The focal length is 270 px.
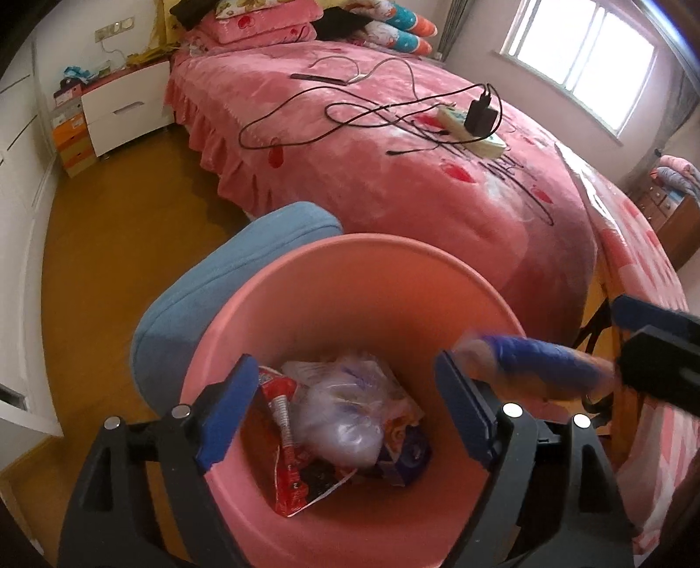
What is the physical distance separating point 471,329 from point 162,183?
46.41 inches

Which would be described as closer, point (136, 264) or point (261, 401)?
point (261, 401)

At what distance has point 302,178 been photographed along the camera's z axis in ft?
1.25

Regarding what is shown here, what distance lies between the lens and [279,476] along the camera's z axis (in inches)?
5.07

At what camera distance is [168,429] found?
60 mm

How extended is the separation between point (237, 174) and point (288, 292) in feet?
1.70

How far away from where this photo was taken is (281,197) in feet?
1.48

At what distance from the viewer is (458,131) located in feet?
1.42

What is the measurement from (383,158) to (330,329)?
0.739 feet

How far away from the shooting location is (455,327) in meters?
0.20

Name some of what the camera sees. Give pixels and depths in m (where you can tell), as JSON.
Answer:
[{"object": "power strip", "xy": [488, 148], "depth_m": 0.410}, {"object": "pink bed", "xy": [394, 166], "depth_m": 0.303}, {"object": "white MAGICDAY pouch", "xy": [341, 415]}, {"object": "pink bin", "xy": [350, 280], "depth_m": 0.188}, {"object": "red wrapper", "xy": [285, 455], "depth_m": 0.139}, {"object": "wooden floor", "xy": [110, 227]}]

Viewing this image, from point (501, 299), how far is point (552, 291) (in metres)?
0.14

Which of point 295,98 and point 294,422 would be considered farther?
point 295,98

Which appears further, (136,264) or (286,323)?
(136,264)

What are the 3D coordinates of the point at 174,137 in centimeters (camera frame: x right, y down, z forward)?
(-90.8, -78.2, 103.9)

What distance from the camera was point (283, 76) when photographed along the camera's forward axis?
48.4 cm

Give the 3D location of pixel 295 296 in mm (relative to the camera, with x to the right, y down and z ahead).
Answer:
(-32, 6, 169)

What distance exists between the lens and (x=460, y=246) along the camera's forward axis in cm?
26.5
